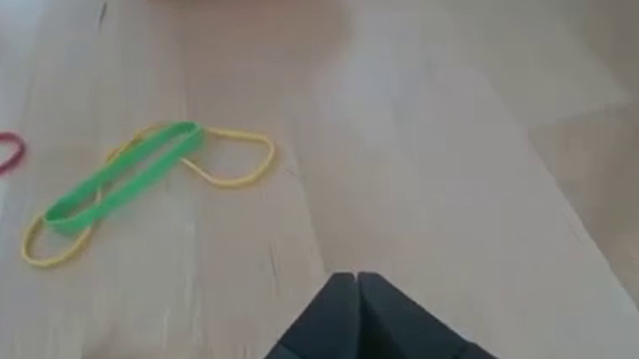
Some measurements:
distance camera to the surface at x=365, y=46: 28.7 centimetres
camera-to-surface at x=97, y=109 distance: 29.5 centimetres
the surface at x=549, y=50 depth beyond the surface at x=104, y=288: 4.3 centimetres
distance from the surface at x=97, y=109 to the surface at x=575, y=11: 24.5 centimetres
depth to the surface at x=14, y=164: 27.9 centimetres
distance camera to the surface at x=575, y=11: 27.5 centimetres
